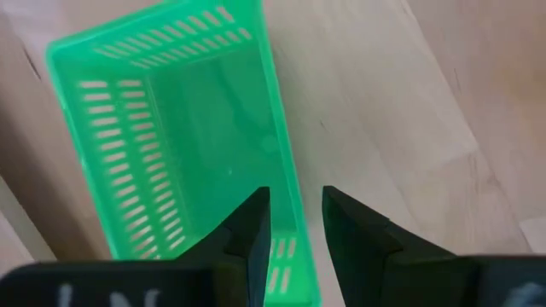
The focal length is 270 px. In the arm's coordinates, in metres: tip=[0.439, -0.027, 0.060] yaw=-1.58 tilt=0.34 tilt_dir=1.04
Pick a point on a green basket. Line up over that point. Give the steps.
Green basket: at (164, 76)
Going straight down, the gripper lands at: (316, 168)
Offset right in the picture ~ -0.096 m
Offset up in the picture ~ 0.052 m
Picture right, in the arm's axes = (cos(yaw), sin(yaw)) = (cos(-1.58), sin(-1.58)) = (-0.009, -1.000)
Picture up, in the arm's axes = (-sin(yaw), cos(yaw)) = (1.000, -0.009)
Move = offset right * picture right + offset up * picture up = -0.096 * (-0.009, -1.000) + 0.052 * (1.000, -0.009) = (0.053, 0.096) m
New position = tip + move = (0.439, -0.027) + (0.053, 0.096) = (0.492, 0.069) m
Distance to move = sqrt(0.053**2 + 0.096**2) = 0.110 m
Lined up before the move (within 0.02 m)? 0.110 >= 0.02, so no
